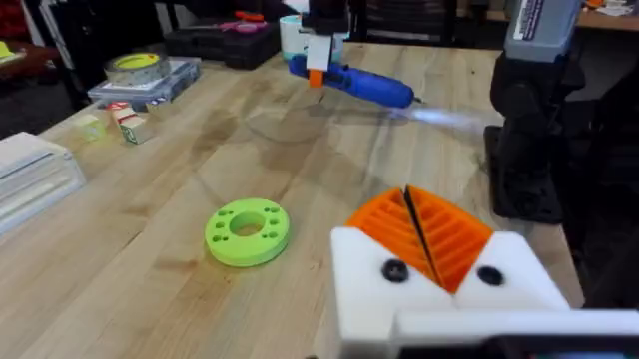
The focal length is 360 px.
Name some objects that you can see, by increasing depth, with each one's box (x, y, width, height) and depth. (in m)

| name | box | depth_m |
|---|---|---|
| green plastic disc | [205, 198, 85, 69] | 0.395 |
| white plastic box | [0, 133, 86, 101] | 0.446 |
| wooden block | [120, 116, 33, 29] | 0.547 |
| wooden block | [74, 114, 32, 27] | 0.564 |
| wooden block | [107, 102, 30, 24] | 0.584 |
| wooden block | [147, 98, 24, 22] | 0.605 |
| tape roll | [105, 53, 66, 34] | 0.649 |
| clear plastic box | [88, 57, 113, 55] | 0.716 |
| black case | [165, 19, 116, 51] | 0.766 |
| white container | [280, 15, 68, 47] | 0.767 |
| black chair | [349, 0, 108, 46] | 1.704 |

